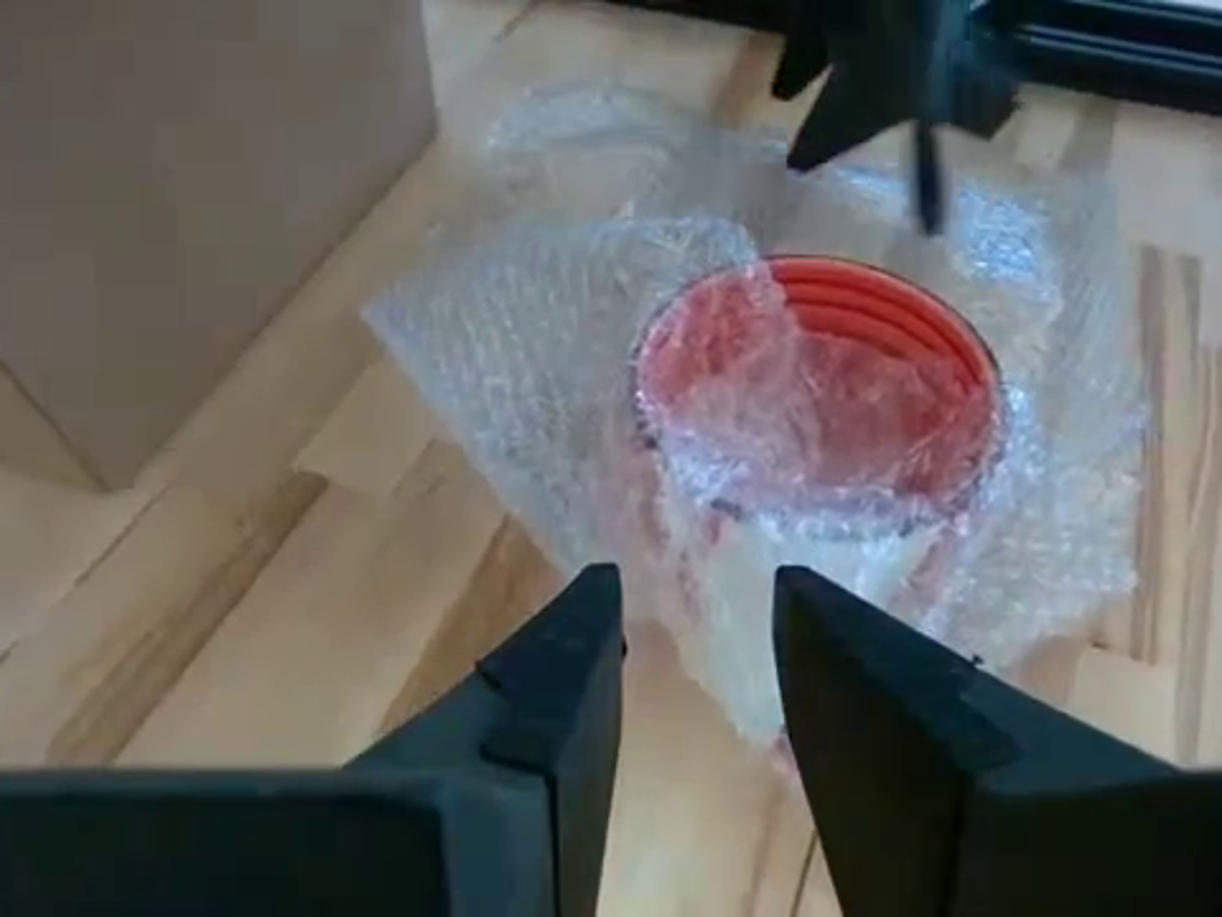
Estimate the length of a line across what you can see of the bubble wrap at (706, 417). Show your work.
True size ~ 27.8 cm
Edges: (414, 376), (1135, 479)
Size in the image = sqrt((1135 - 414)**2 + (479 - 376)**2) = 728 px
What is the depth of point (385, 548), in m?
0.289
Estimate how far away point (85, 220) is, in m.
0.255
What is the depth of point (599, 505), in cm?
29.1
